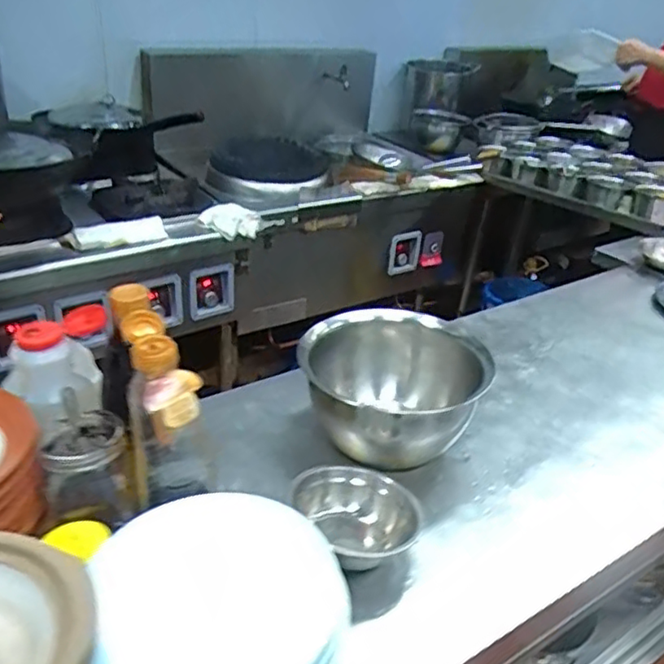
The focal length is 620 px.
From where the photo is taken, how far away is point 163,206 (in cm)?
213.2

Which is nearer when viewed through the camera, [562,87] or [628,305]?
[628,305]

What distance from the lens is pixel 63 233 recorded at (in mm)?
1700

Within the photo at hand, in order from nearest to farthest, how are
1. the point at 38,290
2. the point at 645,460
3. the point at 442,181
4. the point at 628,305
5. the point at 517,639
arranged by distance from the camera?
the point at 517,639
the point at 645,460
the point at 628,305
the point at 38,290
the point at 442,181

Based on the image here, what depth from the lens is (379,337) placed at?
3.184ft

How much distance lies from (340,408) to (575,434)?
0.40 metres

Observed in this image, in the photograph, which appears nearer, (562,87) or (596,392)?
(596,392)

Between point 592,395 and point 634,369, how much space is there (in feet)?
0.44

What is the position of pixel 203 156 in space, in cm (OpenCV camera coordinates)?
(-44.5, -60.9, 217.0)

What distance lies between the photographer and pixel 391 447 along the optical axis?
2.784ft

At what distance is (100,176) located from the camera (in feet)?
6.52

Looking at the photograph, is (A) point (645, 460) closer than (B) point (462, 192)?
Yes

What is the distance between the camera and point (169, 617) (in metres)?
0.63

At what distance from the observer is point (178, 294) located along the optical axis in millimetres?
1750

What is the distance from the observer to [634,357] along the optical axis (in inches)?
46.28

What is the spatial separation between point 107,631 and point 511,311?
998 mm

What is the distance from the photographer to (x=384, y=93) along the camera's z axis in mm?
2507

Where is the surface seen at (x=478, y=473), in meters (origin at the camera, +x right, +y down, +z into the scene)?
(0.212, 0.204, 0.902)

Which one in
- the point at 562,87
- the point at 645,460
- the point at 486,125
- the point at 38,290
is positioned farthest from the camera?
the point at 562,87

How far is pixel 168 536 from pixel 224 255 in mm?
1137

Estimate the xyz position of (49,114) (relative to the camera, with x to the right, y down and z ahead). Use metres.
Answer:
(-0.967, -0.745, 2.138)

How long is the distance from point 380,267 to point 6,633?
1.74 meters

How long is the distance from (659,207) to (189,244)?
4.157 feet
